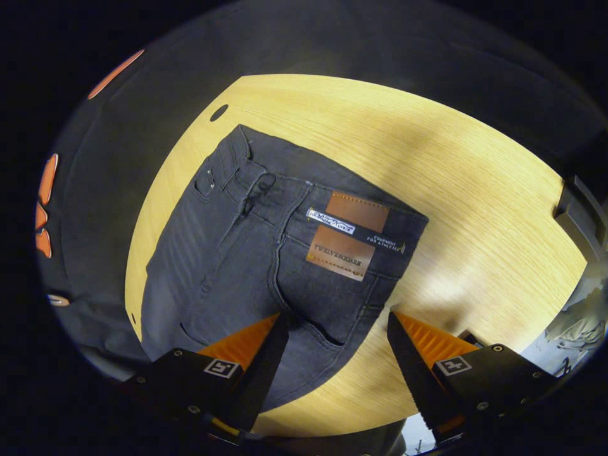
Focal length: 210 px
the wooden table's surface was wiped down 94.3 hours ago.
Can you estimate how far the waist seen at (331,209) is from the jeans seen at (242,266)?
They're about 0.101 m apart.
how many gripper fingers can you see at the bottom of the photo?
there are two gripper fingers.
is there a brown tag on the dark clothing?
yes, there's a brown tag on it.
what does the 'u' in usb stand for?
universal
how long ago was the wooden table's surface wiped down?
94.3 hours ago
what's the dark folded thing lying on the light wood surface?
it's a pair of jeans.
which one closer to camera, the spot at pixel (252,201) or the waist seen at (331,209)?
It looks like the waist seen at (331,209) is nearer.
